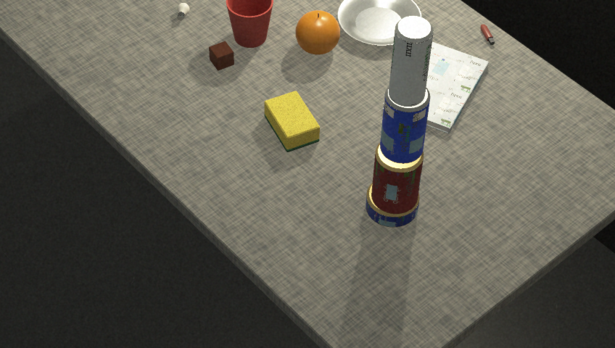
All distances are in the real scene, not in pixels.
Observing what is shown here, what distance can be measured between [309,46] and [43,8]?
510mm

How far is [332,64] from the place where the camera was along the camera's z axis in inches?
87.04

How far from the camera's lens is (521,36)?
279.7cm

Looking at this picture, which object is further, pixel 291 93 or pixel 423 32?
pixel 291 93

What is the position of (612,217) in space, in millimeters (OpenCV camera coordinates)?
(497, 70, 2015)

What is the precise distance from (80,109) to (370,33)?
1.771ft

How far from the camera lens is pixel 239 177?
203.6cm

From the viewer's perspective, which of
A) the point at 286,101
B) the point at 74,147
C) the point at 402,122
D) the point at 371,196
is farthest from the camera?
the point at 74,147

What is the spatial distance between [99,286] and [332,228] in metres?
1.030

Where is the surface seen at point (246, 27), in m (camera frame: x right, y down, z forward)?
(-0.107, -0.258, 2.186)

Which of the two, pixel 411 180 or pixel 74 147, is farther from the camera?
pixel 74 147

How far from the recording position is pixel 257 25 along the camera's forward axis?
7.160 ft

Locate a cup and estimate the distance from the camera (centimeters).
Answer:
(249, 21), 217.0 centimeters

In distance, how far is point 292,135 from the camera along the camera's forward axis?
2.048 m

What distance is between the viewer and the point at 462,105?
6.997 feet

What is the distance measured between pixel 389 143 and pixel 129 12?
0.683 meters

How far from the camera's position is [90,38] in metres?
2.241

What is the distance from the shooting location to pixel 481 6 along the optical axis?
2.851 meters
